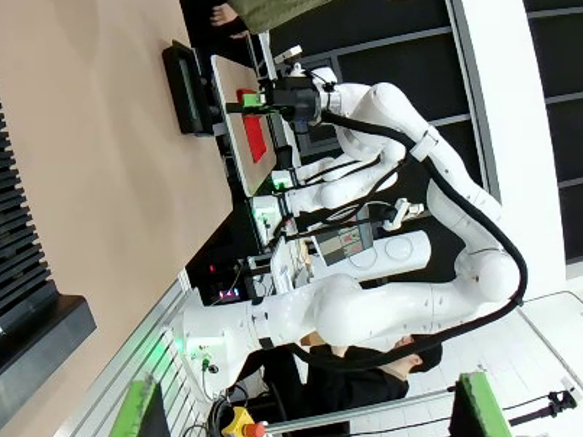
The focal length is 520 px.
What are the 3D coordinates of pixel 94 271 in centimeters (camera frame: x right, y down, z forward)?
(-20.5, 5.3, 51.7)

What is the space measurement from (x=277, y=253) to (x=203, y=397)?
1288 mm

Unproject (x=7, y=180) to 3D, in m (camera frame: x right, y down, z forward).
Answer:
(-0.218, -0.031, 0.362)

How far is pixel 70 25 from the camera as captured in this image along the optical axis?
56.0cm

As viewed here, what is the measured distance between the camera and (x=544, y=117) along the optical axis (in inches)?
180.23

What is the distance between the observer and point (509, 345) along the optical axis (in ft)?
14.412

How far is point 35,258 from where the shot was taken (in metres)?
0.375

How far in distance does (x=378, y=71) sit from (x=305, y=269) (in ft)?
8.468

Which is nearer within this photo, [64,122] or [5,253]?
[5,253]

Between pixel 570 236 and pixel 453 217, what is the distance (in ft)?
15.716

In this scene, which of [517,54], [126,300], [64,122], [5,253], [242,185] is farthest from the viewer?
[517,54]

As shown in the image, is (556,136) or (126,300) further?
(556,136)

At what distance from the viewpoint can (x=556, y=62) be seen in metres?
4.582

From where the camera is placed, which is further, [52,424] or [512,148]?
[512,148]

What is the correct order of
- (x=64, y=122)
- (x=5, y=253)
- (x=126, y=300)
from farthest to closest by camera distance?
(x=126, y=300)
(x=64, y=122)
(x=5, y=253)

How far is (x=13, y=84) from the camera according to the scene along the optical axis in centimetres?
42.6

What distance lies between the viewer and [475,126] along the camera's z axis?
485.8cm

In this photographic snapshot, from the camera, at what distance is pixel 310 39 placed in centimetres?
477.2

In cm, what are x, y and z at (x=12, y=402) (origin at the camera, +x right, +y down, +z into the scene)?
(-17.0, 10.9, 27.3)

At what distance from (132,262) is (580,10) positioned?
532.4cm

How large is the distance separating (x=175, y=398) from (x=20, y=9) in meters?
0.733

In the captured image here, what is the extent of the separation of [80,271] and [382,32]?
4732 mm

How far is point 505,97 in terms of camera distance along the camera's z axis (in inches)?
178.83
